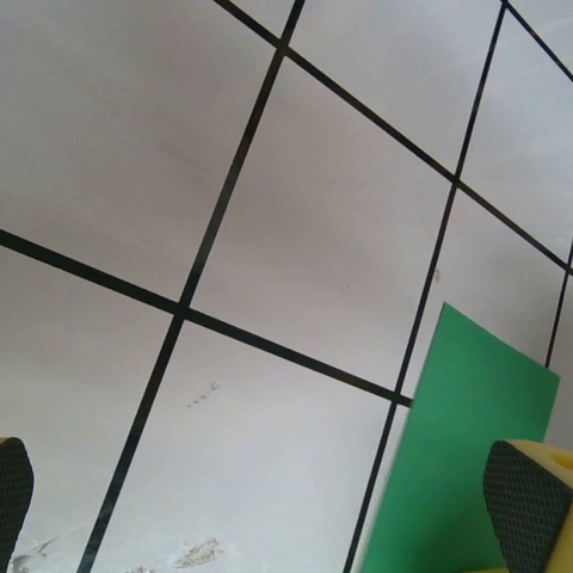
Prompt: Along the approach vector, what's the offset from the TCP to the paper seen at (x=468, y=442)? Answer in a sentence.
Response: To be level with the paper seen at (x=468, y=442), the gripper must still advance 9.3 cm.

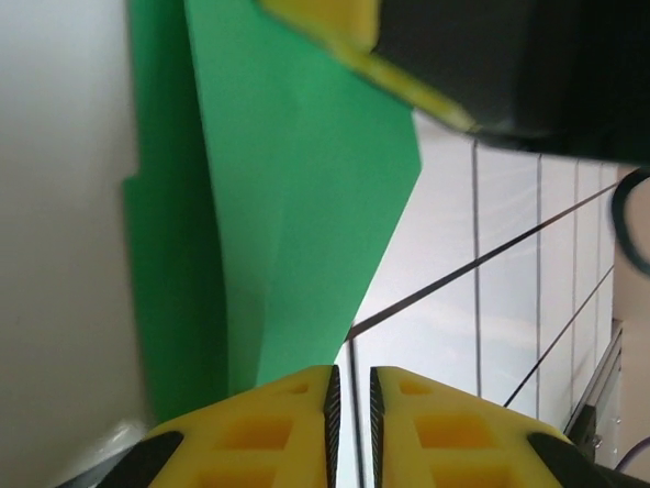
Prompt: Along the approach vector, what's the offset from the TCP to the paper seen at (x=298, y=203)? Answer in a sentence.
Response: To be level with the paper seen at (x=298, y=203), the gripper must still advance 4.5 cm.

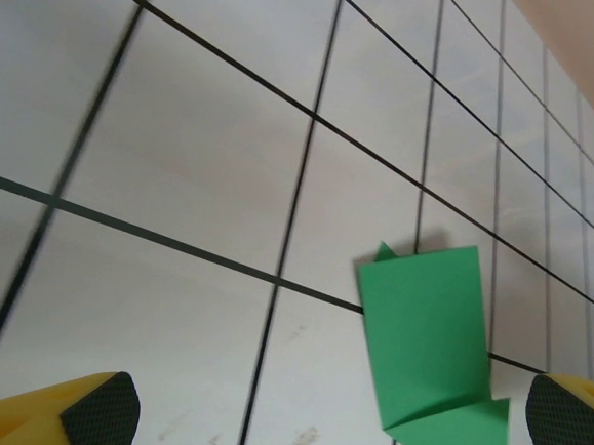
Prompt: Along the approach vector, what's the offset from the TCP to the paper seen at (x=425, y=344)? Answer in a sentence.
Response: To be level with the paper seen at (x=425, y=344), the gripper must still advance 13.6 cm.

